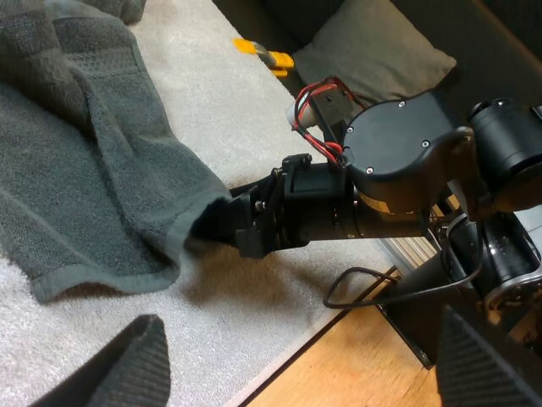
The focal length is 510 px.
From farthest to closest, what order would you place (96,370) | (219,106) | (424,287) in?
(219,106) > (424,287) > (96,370)

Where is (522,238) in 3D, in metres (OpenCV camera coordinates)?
(0.179, 0.019, 0.388)

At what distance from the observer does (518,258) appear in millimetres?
388

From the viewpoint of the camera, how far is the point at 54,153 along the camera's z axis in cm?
39.4

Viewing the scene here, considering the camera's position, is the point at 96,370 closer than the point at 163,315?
Yes

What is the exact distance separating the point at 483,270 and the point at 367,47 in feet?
3.104

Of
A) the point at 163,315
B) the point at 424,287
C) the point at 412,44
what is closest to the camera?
the point at 163,315

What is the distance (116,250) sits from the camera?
0.363 m

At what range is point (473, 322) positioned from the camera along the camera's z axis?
9.1 centimetres

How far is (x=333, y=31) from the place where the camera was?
1301 mm

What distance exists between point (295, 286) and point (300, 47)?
110.5 cm

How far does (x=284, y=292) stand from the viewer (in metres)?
0.425

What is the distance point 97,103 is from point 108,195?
0.084 m

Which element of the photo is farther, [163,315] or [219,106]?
[219,106]

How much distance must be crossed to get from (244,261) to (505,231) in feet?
0.679

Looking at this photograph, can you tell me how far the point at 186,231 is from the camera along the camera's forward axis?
355mm

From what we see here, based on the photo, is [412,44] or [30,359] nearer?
[30,359]

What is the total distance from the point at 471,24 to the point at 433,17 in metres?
0.091

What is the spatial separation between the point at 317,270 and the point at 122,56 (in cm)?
25.5

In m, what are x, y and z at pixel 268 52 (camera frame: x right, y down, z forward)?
(-0.021, -0.237, 0.764)

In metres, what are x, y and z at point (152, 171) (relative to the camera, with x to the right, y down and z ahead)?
(-0.104, -0.033, 0.417)

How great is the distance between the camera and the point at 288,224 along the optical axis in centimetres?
36.3

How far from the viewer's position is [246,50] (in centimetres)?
72.5
